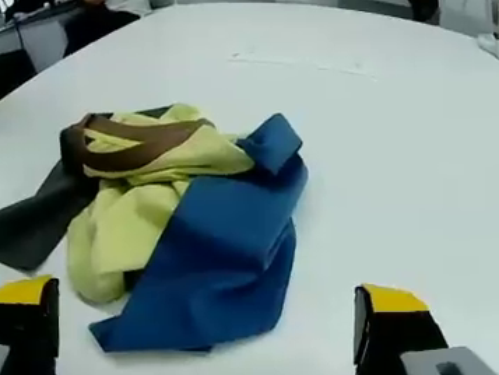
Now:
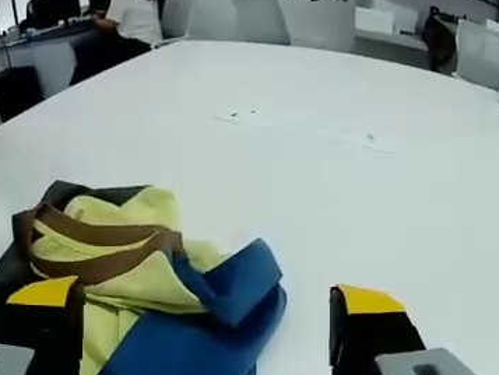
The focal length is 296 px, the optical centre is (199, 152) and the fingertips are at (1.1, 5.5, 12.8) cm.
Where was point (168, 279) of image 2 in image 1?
[217, 140]
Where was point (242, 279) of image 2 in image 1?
[274, 136]
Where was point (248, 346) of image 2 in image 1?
[286, 194]
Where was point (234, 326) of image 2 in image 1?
[274, 174]
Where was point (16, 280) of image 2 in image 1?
[66, 189]
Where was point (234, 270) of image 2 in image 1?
[267, 131]
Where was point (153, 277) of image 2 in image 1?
[203, 142]
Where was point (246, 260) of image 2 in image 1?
[274, 126]
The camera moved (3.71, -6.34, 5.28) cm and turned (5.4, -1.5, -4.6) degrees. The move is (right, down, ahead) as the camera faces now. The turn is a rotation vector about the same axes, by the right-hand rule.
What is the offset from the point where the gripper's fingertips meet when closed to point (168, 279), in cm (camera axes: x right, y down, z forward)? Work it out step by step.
Same point in image 1: (217, 140)
Lens distortion: too large to triangulate
Depth ~ 16.7 cm
Right of the camera ~ -1.9 cm
Down from the camera ~ 7.7 cm
From the fingertips = (right, down, depth) - fingertips = (-1.9, 7.7, 16.7) - (1.1, 5.5, 12.8) = (-3.0, 2.2, 3.9) cm
Between the fingers? no
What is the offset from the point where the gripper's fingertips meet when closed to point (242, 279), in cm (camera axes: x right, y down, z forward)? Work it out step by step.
Same point in image 1: (274, 136)
Lens distortion: too large to triangulate
Depth ~ 16.6 cm
Right of the camera ~ 2.6 cm
Down from the camera ~ 7.7 cm
From the fingertips = (right, down, depth) - fingertips = (2.6, 7.7, 16.6) - (1.1, 5.5, 12.8) = (1.5, 2.2, 3.8) cm
Between the fingers? no
